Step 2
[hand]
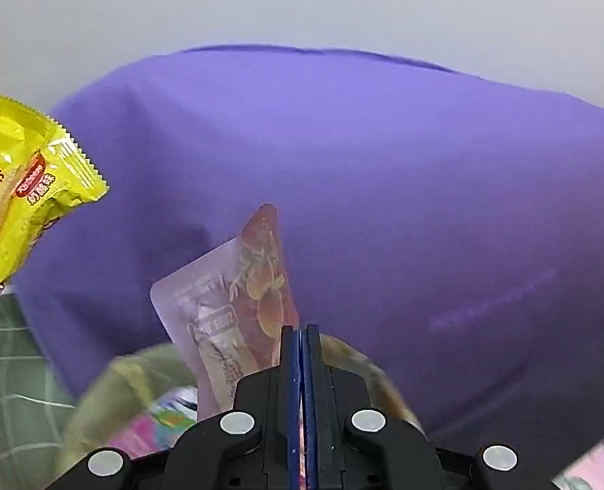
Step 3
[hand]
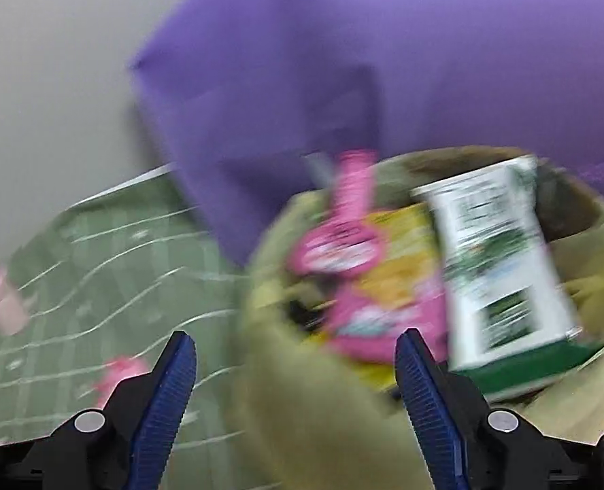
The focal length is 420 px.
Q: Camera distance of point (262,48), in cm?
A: 31.7
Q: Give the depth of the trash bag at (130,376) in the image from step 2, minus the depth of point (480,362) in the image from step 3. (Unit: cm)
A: 9.1
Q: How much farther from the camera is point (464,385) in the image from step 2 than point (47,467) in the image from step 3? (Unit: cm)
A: 43.8
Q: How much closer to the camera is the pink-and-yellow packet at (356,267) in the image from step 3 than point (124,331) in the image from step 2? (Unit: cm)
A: 11.4
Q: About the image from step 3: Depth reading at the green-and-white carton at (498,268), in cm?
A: 19.2
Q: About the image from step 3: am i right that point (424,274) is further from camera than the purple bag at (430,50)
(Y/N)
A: N
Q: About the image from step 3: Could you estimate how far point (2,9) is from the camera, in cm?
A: 28.5
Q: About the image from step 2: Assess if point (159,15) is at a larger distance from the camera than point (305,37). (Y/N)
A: N
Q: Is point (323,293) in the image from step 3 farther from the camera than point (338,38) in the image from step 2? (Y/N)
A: N
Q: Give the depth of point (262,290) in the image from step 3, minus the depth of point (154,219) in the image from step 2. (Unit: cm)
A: -9.4
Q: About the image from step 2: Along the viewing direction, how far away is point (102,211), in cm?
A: 31.9
